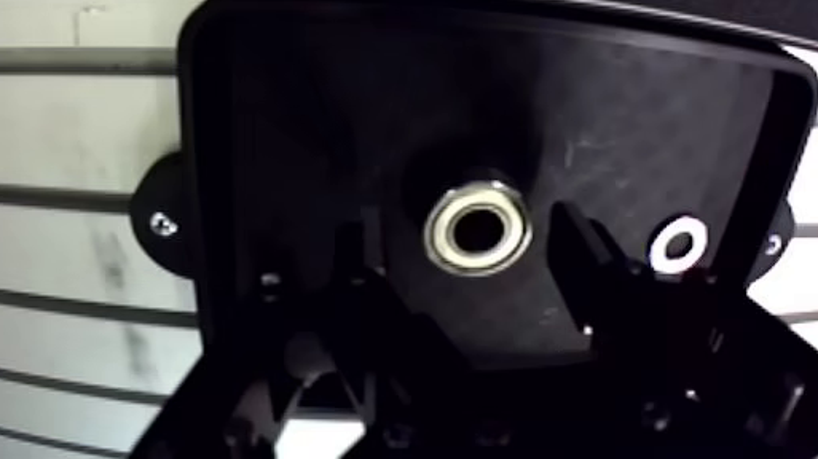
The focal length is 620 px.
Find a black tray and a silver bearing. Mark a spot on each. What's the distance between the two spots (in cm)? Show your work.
Black tray: at (637, 112), depth ~ 17.8 cm
Silver bearing: at (477, 225), depth ~ 18.5 cm
Difference in the image plane ~ 6.2 cm
Depth difference = 18.5 - 17.8 = 0.7 cm
Straight-line distance = sqrt(difference in the image plane**2 + depth difference**2) = sqrt(6.2**2 + 0.7**2) = 6.2 cm
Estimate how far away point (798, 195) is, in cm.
19.9
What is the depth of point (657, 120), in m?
0.179
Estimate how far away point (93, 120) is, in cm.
18.1
